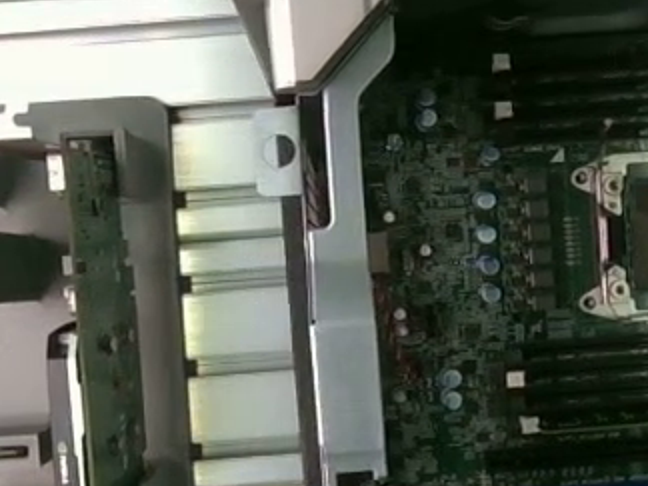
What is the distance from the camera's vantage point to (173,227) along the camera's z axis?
0.37 m

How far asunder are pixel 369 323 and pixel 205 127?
201 millimetres

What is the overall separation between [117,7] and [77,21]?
0.02 metres

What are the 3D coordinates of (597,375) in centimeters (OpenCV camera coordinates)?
(12.2, 5.9, 34.5)

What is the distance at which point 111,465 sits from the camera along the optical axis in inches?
12.22

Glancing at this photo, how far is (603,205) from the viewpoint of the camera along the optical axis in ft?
1.14

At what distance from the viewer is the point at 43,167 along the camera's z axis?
37.2cm

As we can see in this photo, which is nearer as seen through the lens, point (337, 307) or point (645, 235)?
point (337, 307)

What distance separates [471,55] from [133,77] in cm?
15.7

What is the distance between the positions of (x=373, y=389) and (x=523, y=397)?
154mm

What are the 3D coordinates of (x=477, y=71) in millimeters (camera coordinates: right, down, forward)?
(68, -76, 349)

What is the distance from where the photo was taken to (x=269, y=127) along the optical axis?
0.22 m

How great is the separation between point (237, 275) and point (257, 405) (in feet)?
0.20

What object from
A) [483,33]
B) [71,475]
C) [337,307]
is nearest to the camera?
[337,307]

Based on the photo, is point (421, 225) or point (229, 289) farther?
point (229, 289)

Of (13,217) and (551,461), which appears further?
(13,217)

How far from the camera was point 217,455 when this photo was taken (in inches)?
14.64

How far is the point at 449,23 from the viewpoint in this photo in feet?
1.06

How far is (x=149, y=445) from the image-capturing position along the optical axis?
0.36 meters

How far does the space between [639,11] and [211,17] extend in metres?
0.19

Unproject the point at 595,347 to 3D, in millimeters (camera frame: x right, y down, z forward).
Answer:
(122, 47, 346)

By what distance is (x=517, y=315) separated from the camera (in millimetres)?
349

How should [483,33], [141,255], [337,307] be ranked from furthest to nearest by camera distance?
[141,255]
[483,33]
[337,307]
